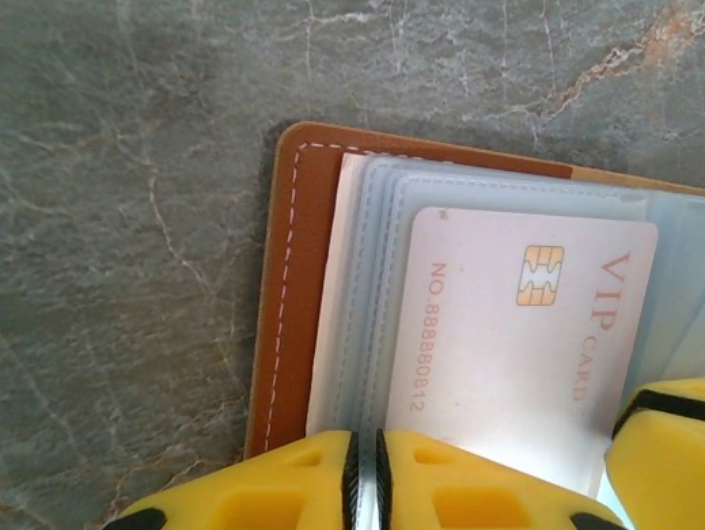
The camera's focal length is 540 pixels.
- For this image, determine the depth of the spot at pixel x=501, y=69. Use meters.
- 0.096m
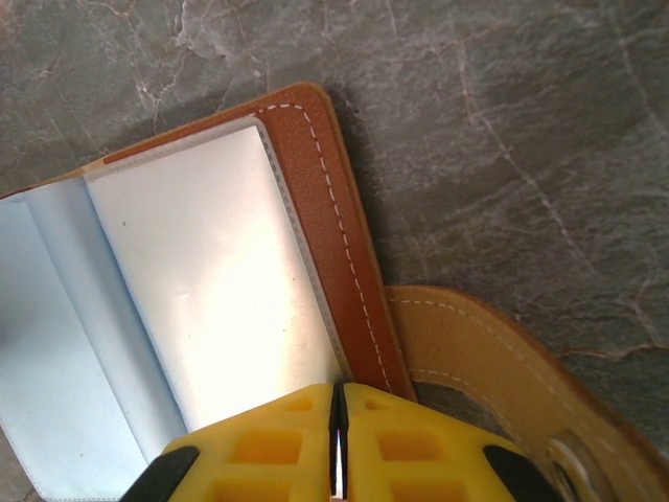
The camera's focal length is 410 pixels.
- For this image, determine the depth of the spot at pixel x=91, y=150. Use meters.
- 0.108m
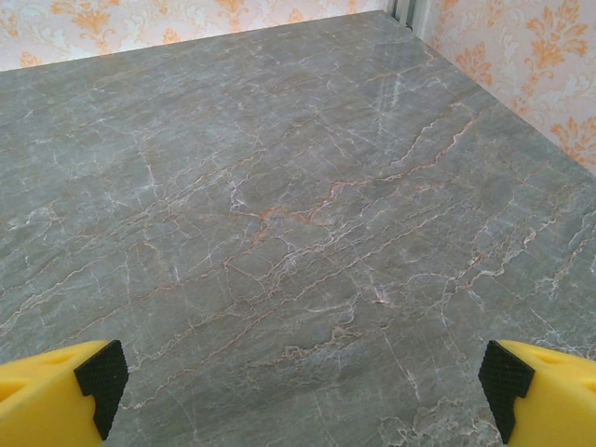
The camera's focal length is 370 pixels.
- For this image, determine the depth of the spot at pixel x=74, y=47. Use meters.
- 0.367m
